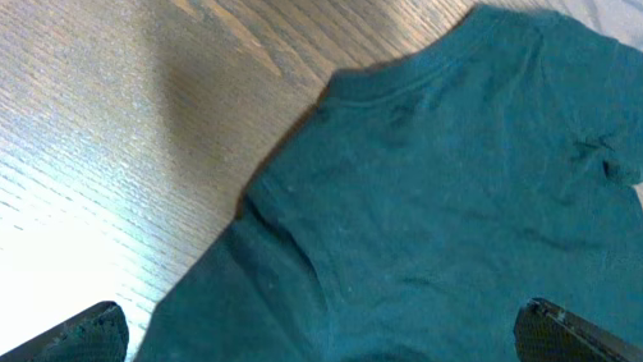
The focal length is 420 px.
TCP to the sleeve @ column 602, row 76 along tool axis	33.8 cm
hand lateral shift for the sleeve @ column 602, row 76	right by 27.6 cm
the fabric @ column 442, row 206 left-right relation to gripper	right
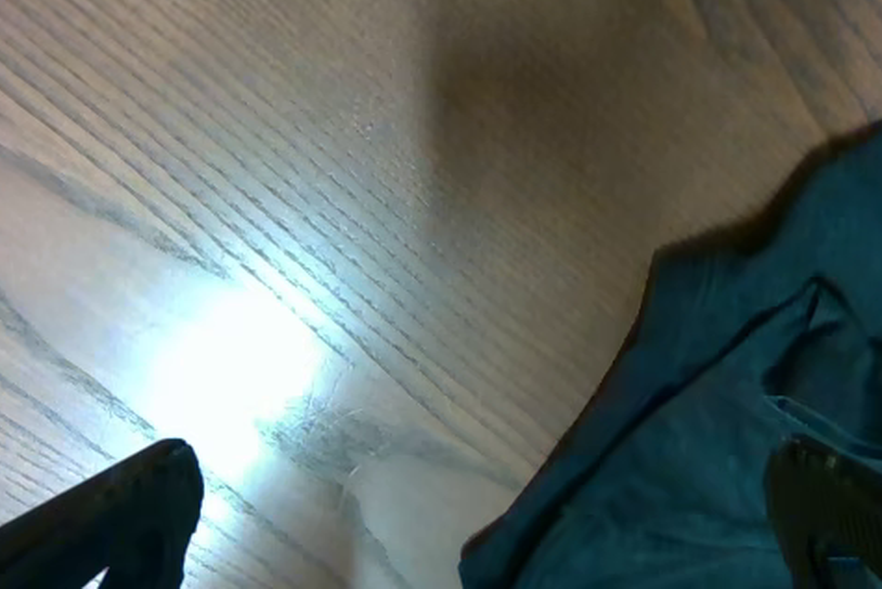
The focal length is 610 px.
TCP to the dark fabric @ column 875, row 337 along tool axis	14.3 cm
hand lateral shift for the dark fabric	right by 16.6 cm
